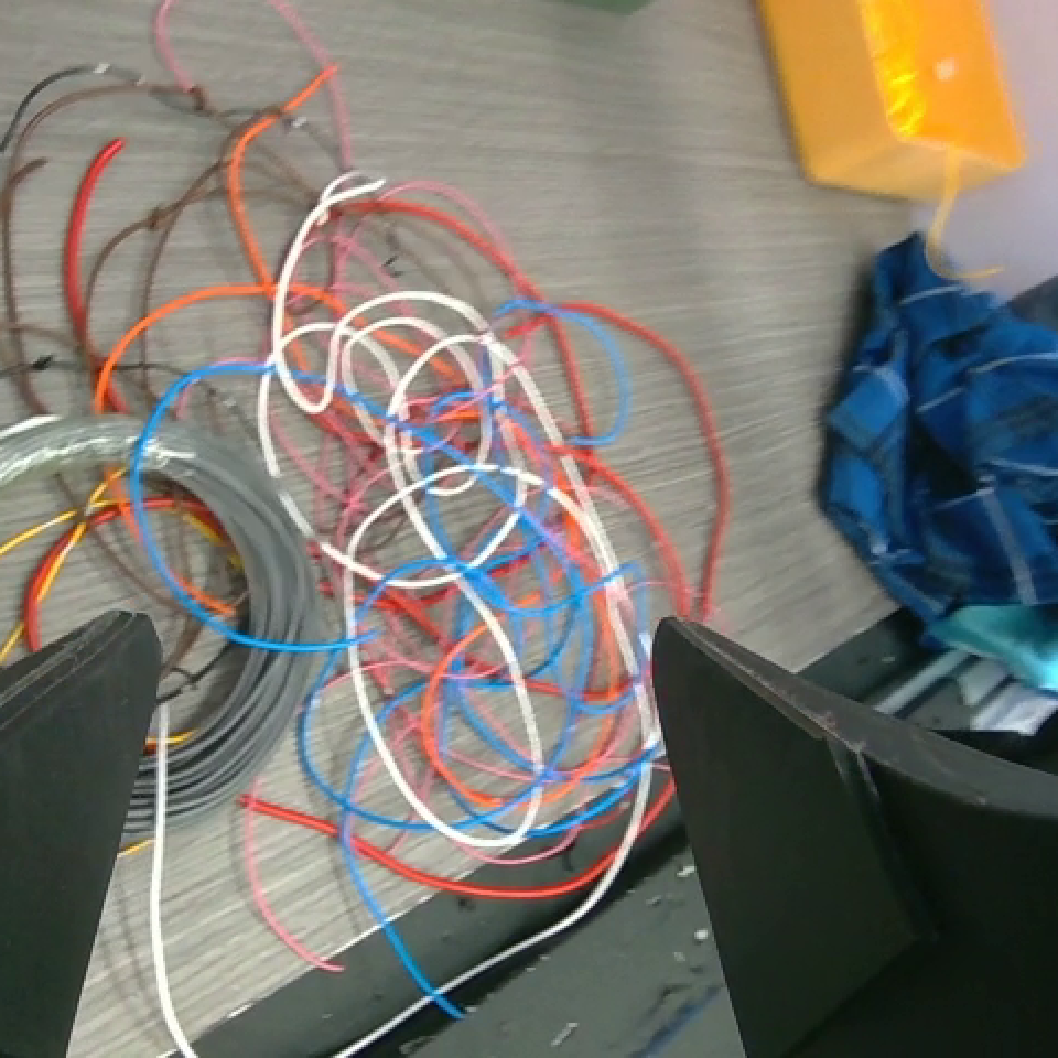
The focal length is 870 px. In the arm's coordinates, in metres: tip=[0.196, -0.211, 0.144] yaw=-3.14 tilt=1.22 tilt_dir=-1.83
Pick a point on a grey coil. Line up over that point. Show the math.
Grey coil: at (223, 754)
Going straight down, the gripper lands at: (145, 688)
Offset right in the image ≈ 0.020 m
Offset up in the image ≈ -0.018 m
Image right, in the arm's axes = (cos(yaw), sin(yaw)) = (cos(-3.14), sin(-3.14)) = (-1.000, -0.002)
Image up, in the arm's axes = (-sin(yaw), cos(yaw)) = (0.002, -1.000)
Move = offset right * image right + offset up * image up = 0.020 * (-1.000, -0.002) + (-0.018) * (0.002, -1.000) = (-0.020, 0.018) m
Goal = tip + move = (0.196, -0.211) + (-0.020, 0.018) = (0.176, -0.193) m
Distance to move = sqrt((-0.020)^2 + 0.018^2) = 0.027 m
Lined up to begin with (within 0.02 m)? 0.027 >= 0.02, so no
